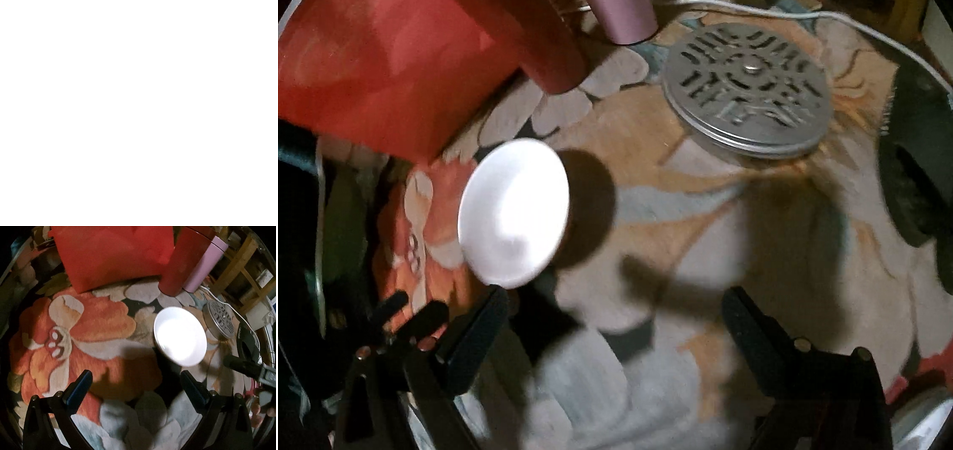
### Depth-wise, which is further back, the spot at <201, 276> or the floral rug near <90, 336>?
The spot at <201, 276>

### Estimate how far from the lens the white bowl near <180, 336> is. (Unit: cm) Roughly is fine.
About 20 centimeters

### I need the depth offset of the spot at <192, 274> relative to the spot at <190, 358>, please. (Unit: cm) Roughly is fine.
About 7 centimeters

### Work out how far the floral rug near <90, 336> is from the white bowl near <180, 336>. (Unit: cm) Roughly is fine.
About 18 centimeters

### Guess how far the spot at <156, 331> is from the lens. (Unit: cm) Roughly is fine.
About 16 centimeters

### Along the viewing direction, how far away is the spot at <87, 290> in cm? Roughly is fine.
About 22 centimeters

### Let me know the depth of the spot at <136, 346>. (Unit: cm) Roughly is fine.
About 19 centimeters

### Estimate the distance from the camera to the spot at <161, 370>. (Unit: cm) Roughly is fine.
About 19 centimeters

